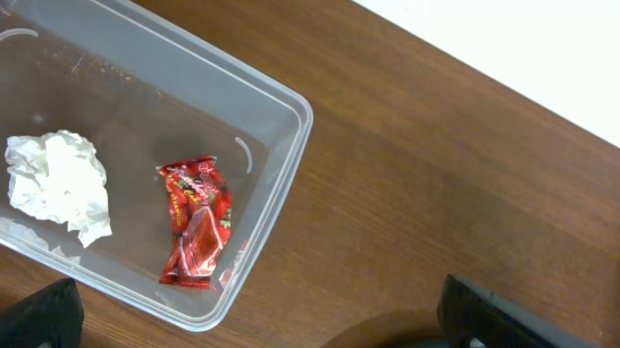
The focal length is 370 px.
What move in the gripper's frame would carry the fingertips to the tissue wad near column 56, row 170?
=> 0.160 meters left; 0.055 meters down; 0.181 meters forward
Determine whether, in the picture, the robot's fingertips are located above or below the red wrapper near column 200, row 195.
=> Below
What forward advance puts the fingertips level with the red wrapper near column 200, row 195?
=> ~0.206 meters
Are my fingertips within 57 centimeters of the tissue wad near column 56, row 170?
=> Yep
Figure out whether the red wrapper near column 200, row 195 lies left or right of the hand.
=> Left
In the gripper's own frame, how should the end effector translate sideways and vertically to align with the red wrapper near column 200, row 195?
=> 0.055 meters left; 0.092 meters down
